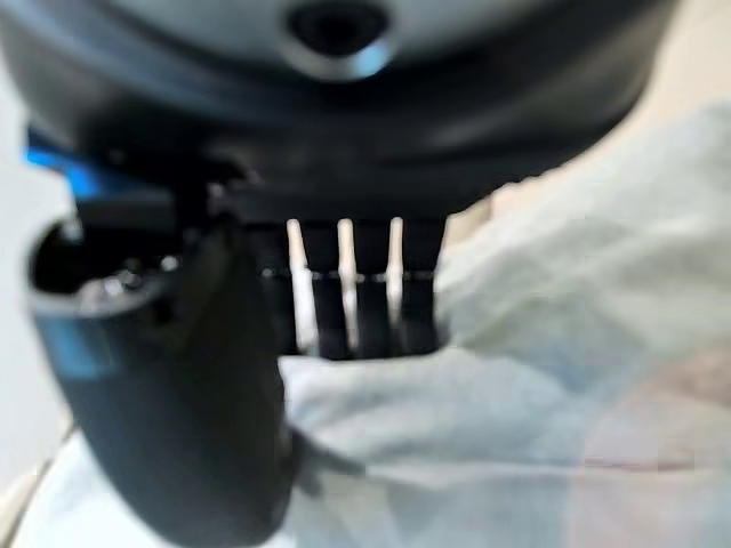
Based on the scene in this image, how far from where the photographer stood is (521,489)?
0.286 ft

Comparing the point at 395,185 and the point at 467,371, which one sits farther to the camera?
the point at 467,371

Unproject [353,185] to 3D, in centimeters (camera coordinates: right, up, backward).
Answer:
(-0.2, 1.9, -6.5)

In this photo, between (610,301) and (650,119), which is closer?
(610,301)

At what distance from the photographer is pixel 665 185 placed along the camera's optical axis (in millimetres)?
146

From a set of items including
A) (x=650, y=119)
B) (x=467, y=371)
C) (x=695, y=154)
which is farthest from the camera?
(x=650, y=119)

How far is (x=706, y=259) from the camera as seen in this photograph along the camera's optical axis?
0.397 ft

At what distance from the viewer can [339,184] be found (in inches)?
2.52

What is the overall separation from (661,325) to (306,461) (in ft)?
0.36

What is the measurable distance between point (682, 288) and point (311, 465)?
0.14m

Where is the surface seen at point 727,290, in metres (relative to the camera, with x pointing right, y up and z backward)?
(0.122, -0.002, -0.115)

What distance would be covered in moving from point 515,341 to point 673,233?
0.08 m

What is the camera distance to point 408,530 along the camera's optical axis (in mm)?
90

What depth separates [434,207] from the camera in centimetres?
7.9

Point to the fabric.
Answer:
[480, 387]

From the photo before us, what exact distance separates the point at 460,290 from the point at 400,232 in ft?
0.15

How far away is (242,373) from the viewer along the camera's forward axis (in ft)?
0.21

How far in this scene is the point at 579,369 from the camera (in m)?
0.10
